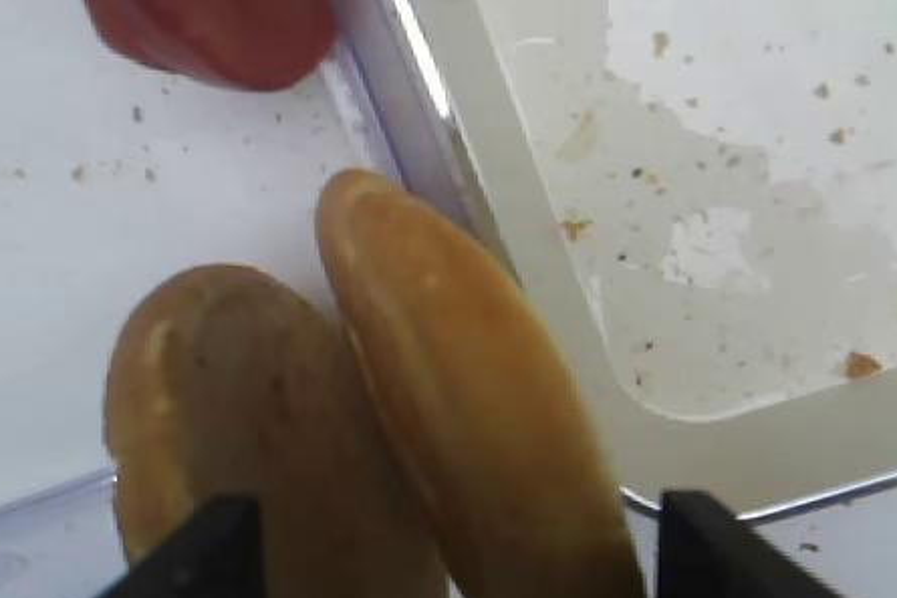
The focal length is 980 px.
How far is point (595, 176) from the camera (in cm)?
18.7
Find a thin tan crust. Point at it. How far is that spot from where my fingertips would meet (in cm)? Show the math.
Where the fingertips would meet: pixel (461, 565), depth ≈ 12.1 cm
Thin tan crust: pixel (494, 439), depth ≈ 11.3 cm
Ahead = object depth − fingertip depth = 11.3 − 12.1 = -0.8 cm
Right of the fingertips ≈ 0.4 cm
Down from the fingertips ≈ -1.6 cm
Total distance = √(ahead² + right² + down²) = √((-0.8)² + 0.4² + (-1.6)²) = 1.8 cm
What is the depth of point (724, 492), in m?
0.19
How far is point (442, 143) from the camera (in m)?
0.17
